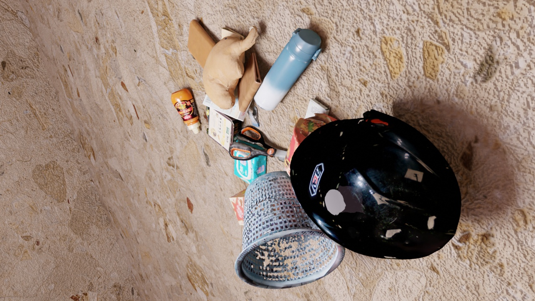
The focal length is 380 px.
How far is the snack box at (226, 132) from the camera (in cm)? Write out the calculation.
Edge pixels: (207, 111), (241, 126)
Physical span across the line of sight ≈ 10.8 cm
Span in pixels = √((241 − 207)² + (126 − 111)²) = 37 px
Distance = focal length × physical span / span in pixels = 380 × 10.8 / 37 = 110.9 cm
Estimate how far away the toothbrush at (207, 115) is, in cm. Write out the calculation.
Edge pixels: (204, 100), (208, 134)
Physical span across the line of sight ≈ 10.6 cm
Span in pixels = √((208 − 204)² + (134 − 100)²) = 34 px
Distance = focal length × physical span / span in pixels = 380 × 10.6 / 34 = 118.5 cm
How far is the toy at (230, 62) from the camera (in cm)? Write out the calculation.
Edge pixels: (252, 26), (223, 109)
Physical span across the line of sight ≈ 21.5 cm
Span in pixels = √((252 − 223)² + (109 − 26)²) = 88 px
Distance = focal length × physical span / span in pixels = 380 × 21.5 / 88 = 92.8 cm
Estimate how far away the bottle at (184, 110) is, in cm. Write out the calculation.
Edge pixels: (178, 90), (197, 133)
Physical span across the line of sight ≈ 15.2 cm
Span in pixels = √((197 − 178)² + (133 − 90)²) = 47 px
Distance = focal length × physical span / span in pixels = 380 × 15.2 / 47 = 122.9 cm
